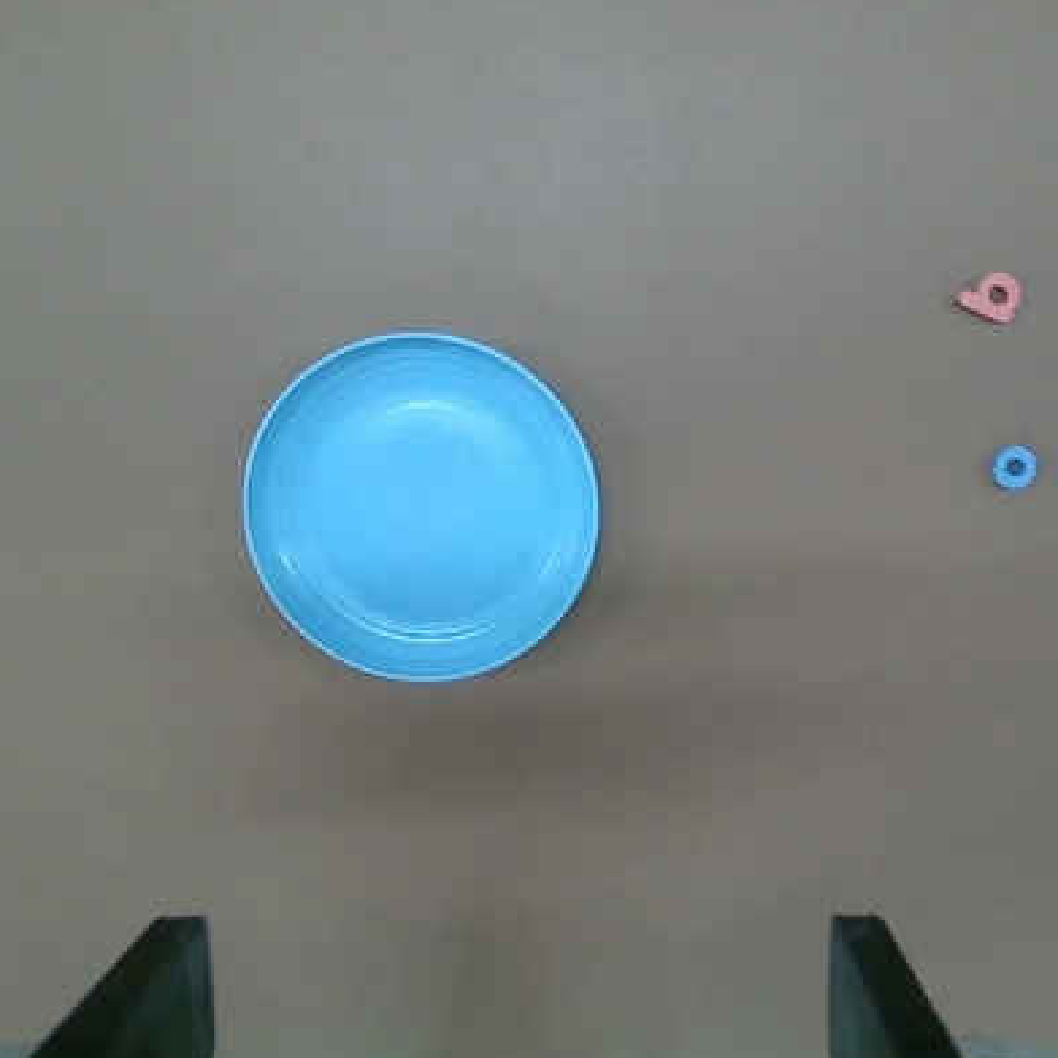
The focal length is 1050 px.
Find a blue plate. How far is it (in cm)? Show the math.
Position in the image: (423, 491)
Edges: (244, 507), (596, 507)
Span in the image = 596 - 244 = 352 px
True span ~ 19.7 cm
Distance from the camera = focal length * true span / span in the image = 1050 * 19.7 / 352 = 58.8 cm
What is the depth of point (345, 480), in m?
0.600
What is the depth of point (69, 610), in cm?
61.6
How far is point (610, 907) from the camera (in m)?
0.664
